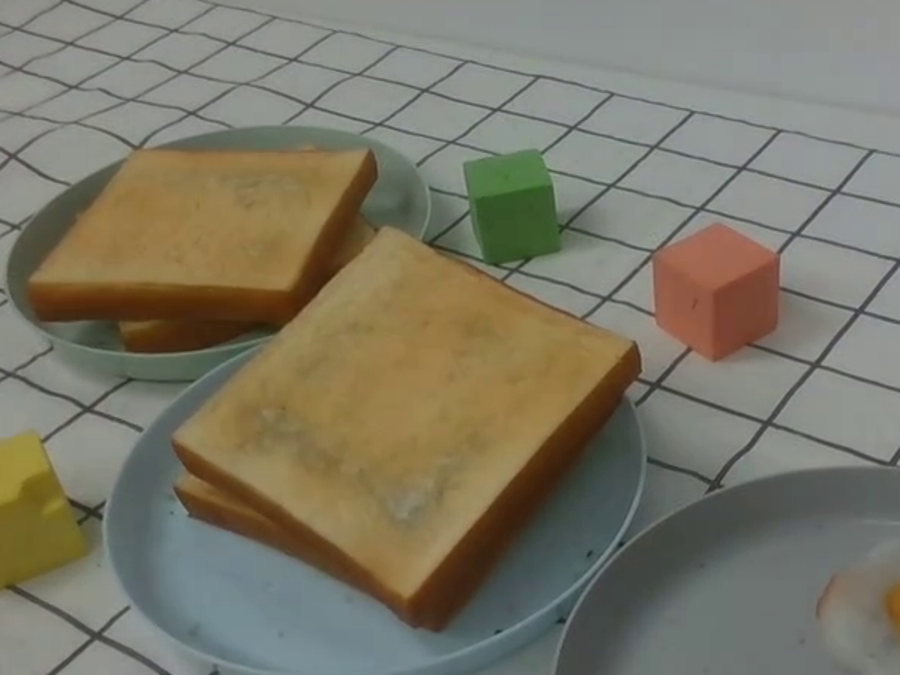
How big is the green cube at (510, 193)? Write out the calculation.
True size ≈ 4.6 cm
Edges: (504, 155), (522, 259)
Size in the image = sqrt((522 - 504)^2 + (259 - 155)^2) = 106 px
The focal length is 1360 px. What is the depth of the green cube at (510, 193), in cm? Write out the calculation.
Distance from the camera = focal length * true size / size in the image = 1360 * 4.6 / 106 = 59.0 cm
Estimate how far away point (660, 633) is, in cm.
42.5
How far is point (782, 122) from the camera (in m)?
0.678
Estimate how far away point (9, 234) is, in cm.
67.3
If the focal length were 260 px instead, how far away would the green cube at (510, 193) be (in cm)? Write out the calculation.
Distance from the camera = focal length * true size / size in the image = 260 * 4.6 / 106 = 11.3 cm
